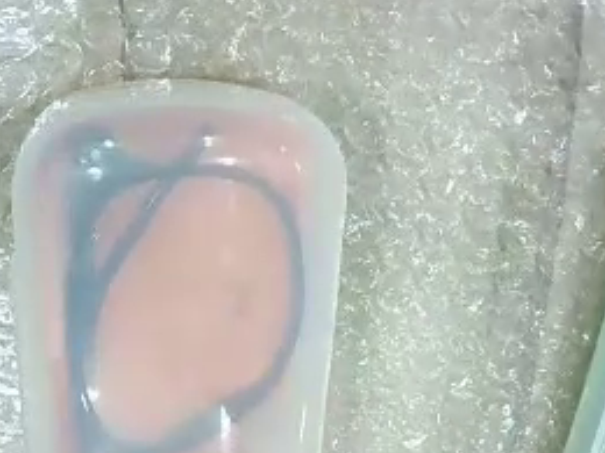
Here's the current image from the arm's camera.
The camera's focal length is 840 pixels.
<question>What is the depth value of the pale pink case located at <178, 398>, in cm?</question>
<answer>17.2 centimeters.</answer>
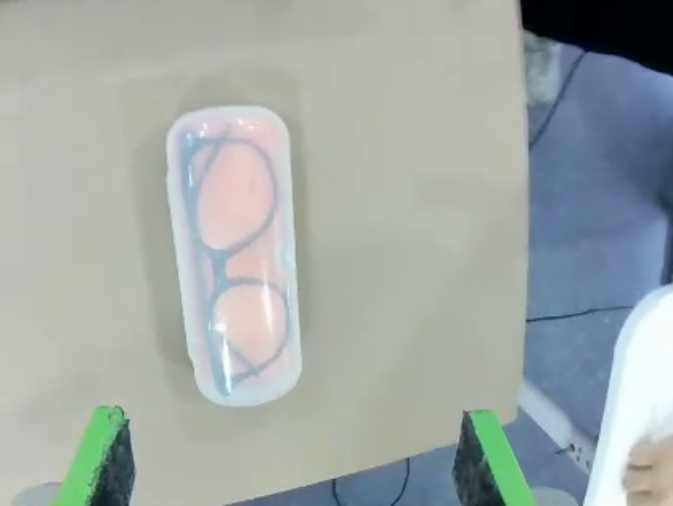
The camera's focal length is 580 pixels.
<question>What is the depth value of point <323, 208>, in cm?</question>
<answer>32.0 centimeters.</answer>
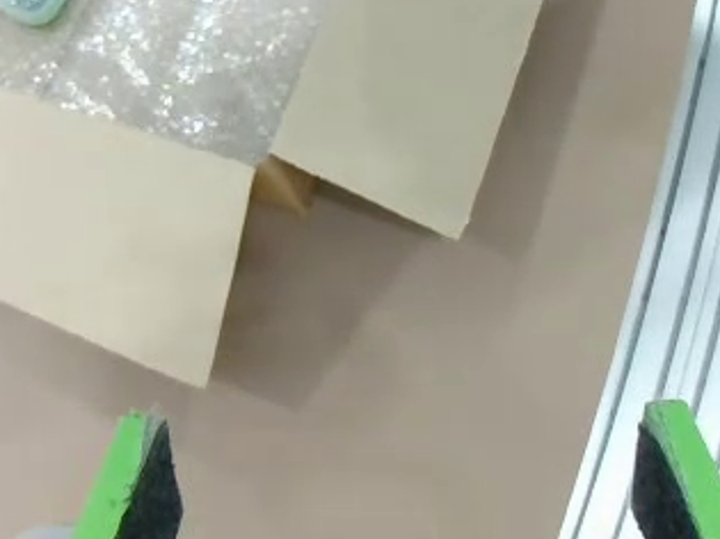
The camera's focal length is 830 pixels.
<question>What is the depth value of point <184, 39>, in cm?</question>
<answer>54.6 centimeters.</answer>
